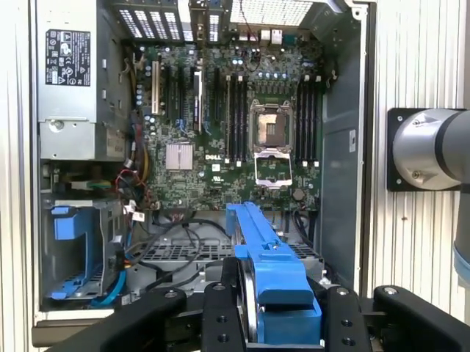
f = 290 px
the blue bracket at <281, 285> is the destination; in depth from the camera, the motherboard at <229, 111> goes closer
For the small silver chip to get to the blue bracket, it must be dragged across the image to the right.
In image terms, the vertical direction the blue bracket must move to reach the small silver chip is up.
the on-screen vertical direction for getting the blue bracket to the motherboard at <229, 111> is up
toward the small silver chip, the camera-relative depth direction for the blue bracket: farther
